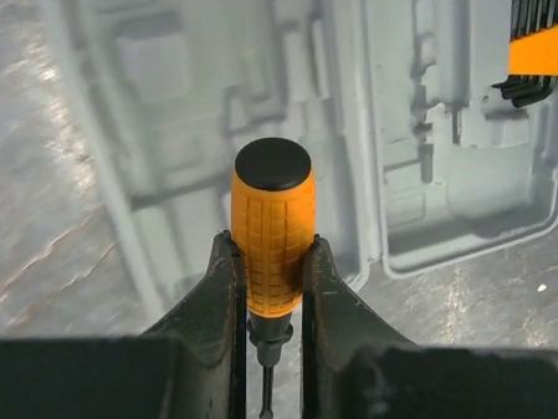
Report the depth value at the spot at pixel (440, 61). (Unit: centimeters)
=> 24.4 cm
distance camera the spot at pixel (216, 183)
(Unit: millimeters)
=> 252 mm
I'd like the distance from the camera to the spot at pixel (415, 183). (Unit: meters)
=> 0.285 m
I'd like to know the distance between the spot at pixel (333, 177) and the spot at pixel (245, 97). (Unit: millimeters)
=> 67 mm
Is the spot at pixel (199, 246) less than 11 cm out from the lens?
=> No
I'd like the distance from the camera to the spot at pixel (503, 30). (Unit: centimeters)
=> 23.5 cm
